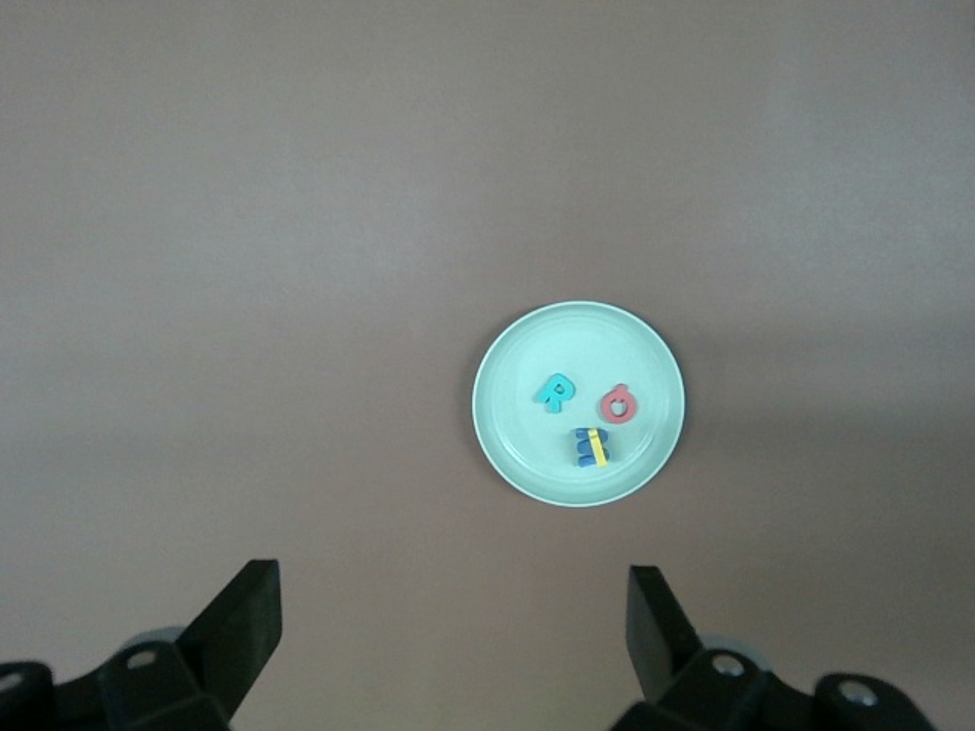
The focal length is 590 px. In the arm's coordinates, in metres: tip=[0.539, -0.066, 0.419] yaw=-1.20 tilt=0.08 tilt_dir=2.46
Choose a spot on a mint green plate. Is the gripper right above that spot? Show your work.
Mint green plate: pixel (509, 451)
Where the gripper would land: (510, 381)
Gap right in the image ≈ -0.002 m
Gap up in the image ≈ -0.070 m
Image right, in the arm's axes = (cos(yaw), sin(yaw)) = (cos(-1.20), sin(-1.20)) = (0.362, -0.932)
Image up, in the arm's axes = (-sin(yaw), cos(yaw)) = (0.932, 0.362)
Move = gap right × image right + gap up × image up = -0.002 × (0.362, -0.932) + (-0.070) × (0.932, 0.362) = (-0.066, -0.023) m
Target = tip + move = (0.539, -0.066) + (-0.066, -0.023) = (0.473, -0.089) m
Distance to move = √((-0.066)² + (-0.023)²) = 0.070 m
Lined up (within 0.02 m)? 0.070 ≥ 0.02, so no
